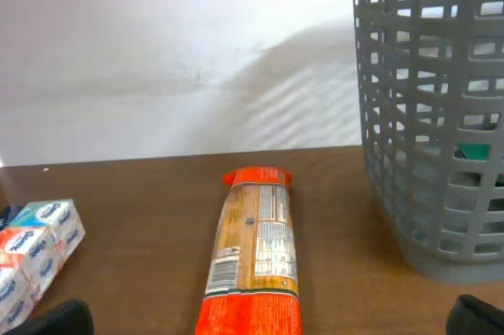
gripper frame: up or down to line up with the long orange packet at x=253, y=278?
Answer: down
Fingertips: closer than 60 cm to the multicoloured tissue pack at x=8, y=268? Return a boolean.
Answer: True
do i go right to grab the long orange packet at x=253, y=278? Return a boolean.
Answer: False
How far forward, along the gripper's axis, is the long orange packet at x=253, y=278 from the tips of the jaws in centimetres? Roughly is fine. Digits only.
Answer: 17
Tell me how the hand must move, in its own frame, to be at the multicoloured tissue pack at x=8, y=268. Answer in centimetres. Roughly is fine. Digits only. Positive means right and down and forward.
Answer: [-23, 12, 17]
